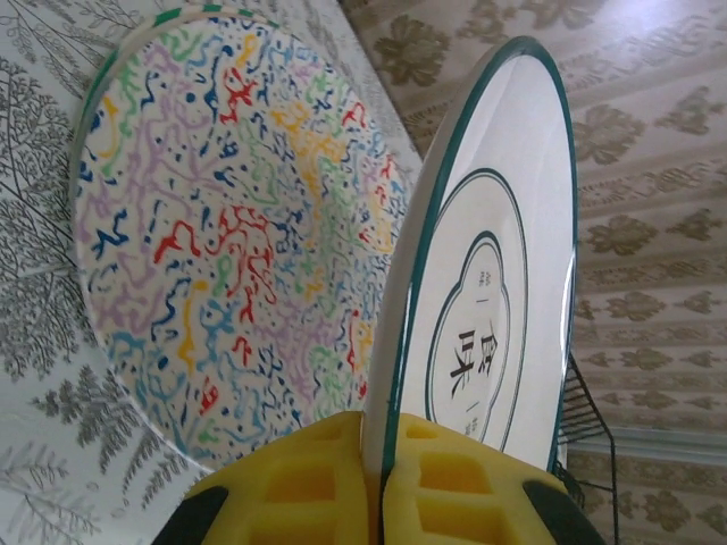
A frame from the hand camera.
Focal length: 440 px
The spot at (x=502, y=310) — depth? Report lengths in centimeters. -> 18.7 centimeters
Which lies at a shorter distance from the camera: the spot at (x=240, y=49) or the spot at (x=77, y=520)? -> The spot at (x=77, y=520)
Taking 10 centimeters as the threshold, is the spot at (x=390, y=319) beyond it from the camera? -> No
